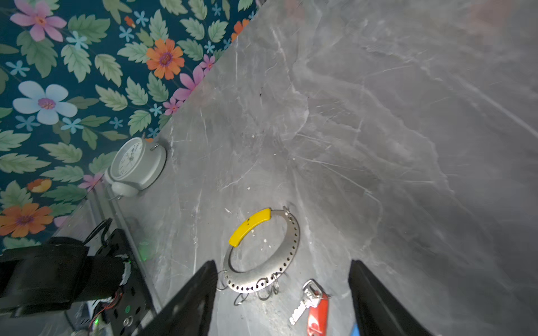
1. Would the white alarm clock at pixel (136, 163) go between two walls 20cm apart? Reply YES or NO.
YES.
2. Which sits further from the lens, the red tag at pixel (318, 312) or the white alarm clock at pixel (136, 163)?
The white alarm clock.
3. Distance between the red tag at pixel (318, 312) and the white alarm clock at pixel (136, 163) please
43.7cm.
